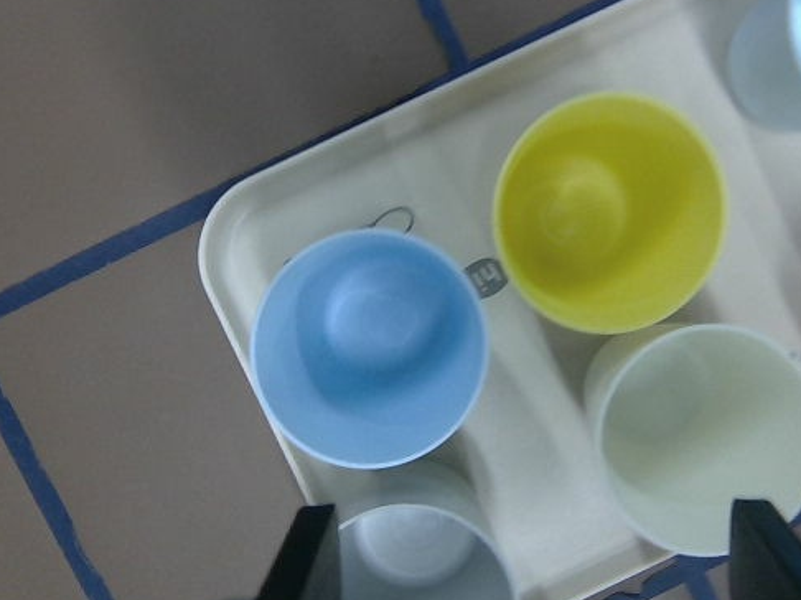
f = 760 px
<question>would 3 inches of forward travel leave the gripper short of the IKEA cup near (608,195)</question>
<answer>Yes.</answer>
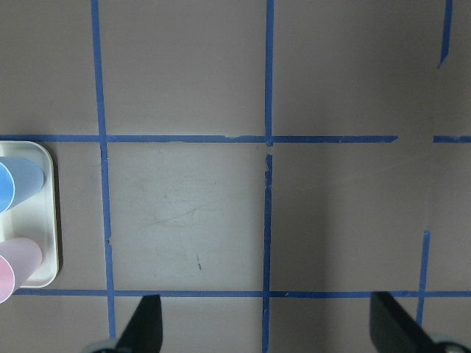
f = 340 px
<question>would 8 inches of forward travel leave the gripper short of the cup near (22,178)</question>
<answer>Yes.</answer>
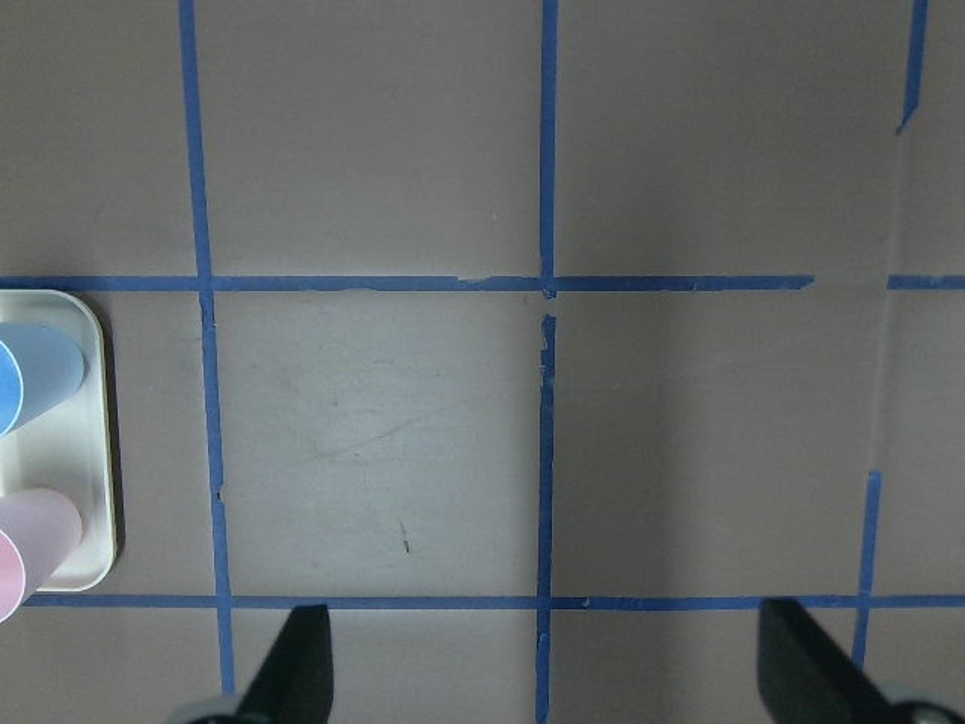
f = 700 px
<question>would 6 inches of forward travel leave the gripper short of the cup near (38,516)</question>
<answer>Yes.</answer>
